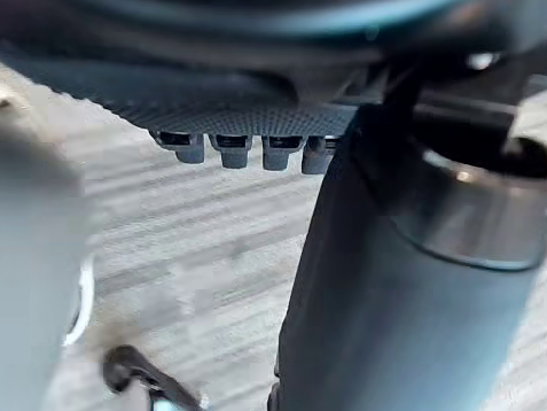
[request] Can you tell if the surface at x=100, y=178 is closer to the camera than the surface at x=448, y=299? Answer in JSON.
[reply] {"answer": false}
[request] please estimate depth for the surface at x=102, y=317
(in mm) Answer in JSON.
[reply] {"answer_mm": 548}
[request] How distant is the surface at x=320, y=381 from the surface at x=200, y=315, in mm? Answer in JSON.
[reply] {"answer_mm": 576}
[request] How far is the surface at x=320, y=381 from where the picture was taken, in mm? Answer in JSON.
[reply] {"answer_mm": 57}
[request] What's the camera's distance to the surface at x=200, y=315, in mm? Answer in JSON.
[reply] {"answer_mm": 592}
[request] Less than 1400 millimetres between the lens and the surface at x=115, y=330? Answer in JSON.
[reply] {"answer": true}
